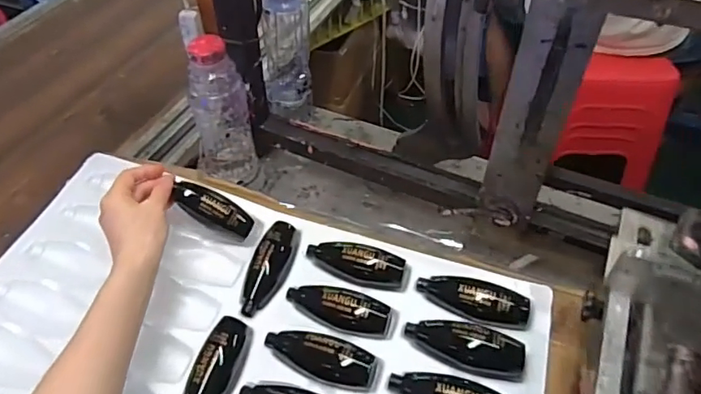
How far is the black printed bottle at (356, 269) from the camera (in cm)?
52.8
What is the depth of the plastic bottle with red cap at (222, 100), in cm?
60.3
